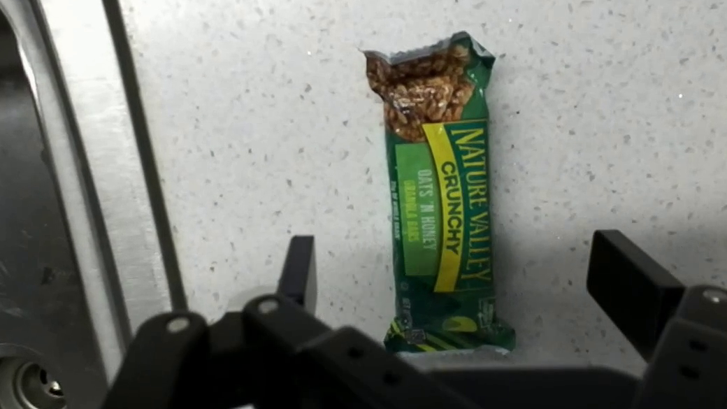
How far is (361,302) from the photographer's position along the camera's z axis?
0.769 feet

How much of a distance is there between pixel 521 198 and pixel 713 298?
0.106m

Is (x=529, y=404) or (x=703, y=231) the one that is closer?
(x=529, y=404)

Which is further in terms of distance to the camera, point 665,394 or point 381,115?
point 381,115

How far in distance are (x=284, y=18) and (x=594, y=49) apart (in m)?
0.128

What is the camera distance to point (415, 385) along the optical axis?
0.277ft

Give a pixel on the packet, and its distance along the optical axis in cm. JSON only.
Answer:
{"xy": [443, 208], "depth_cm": 19.9}

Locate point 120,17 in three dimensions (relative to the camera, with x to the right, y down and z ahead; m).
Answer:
(-0.106, -0.082, 0.221)

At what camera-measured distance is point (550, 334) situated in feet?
0.756

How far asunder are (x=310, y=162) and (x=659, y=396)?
0.167m

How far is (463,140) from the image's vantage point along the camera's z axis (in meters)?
0.195

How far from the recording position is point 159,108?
0.226 m

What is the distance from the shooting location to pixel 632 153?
0.215m

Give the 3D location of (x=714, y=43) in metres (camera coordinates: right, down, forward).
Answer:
(0.139, -0.064, 0.206)

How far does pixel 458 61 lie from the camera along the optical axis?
0.196 m

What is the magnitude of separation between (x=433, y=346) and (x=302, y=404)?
12.3 cm

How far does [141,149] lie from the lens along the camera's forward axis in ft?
0.752
